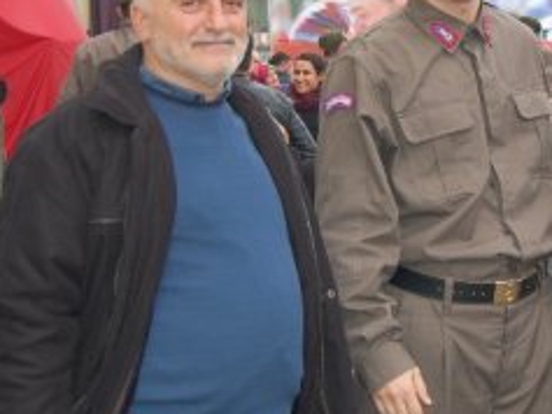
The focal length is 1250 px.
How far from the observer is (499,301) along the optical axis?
115 inches

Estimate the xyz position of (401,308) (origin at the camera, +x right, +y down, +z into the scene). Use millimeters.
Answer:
(293, 236, 2924)

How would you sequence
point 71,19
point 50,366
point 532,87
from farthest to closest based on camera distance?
point 71,19 > point 532,87 > point 50,366

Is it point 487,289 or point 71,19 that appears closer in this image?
point 487,289

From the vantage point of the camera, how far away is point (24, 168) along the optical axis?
2.56 m

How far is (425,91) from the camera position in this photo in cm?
290

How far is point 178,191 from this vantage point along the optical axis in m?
2.62

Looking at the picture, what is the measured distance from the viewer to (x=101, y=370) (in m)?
2.59

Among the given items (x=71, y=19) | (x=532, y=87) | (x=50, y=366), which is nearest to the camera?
(x=50, y=366)

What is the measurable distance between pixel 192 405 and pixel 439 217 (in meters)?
0.70

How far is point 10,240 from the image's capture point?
100 inches

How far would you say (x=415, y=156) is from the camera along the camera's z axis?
2.89m

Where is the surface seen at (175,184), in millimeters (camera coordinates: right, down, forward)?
(-200, -47, 2610)

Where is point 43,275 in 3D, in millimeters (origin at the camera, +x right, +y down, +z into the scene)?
(-442, 130, 2529)

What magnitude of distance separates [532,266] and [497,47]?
55 centimetres

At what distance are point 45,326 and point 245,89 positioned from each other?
29.4 inches

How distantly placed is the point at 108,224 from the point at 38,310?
0.21 metres

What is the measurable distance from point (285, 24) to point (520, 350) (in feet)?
54.8

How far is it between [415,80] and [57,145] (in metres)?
0.83

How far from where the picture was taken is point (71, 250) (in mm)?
2546

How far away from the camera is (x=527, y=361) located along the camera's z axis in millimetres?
2979

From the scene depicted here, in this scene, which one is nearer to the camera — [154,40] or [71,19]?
[154,40]
